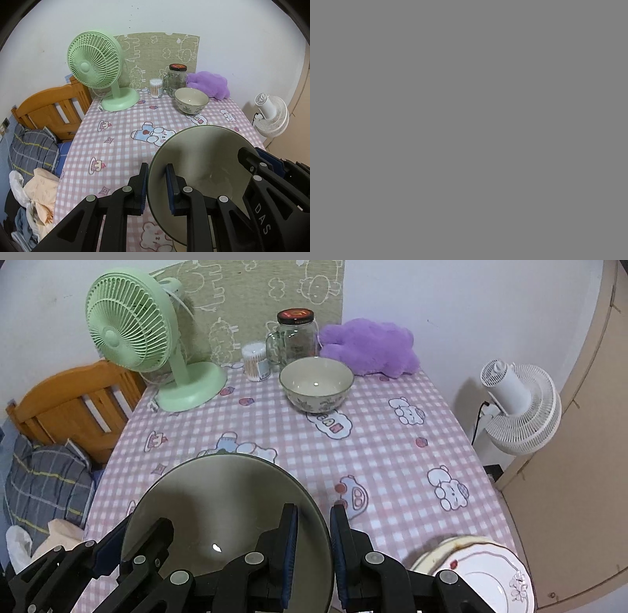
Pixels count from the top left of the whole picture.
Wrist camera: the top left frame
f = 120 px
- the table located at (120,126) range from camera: 38.4 cm
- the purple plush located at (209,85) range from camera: 45.3 cm
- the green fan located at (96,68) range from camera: 26.5 cm
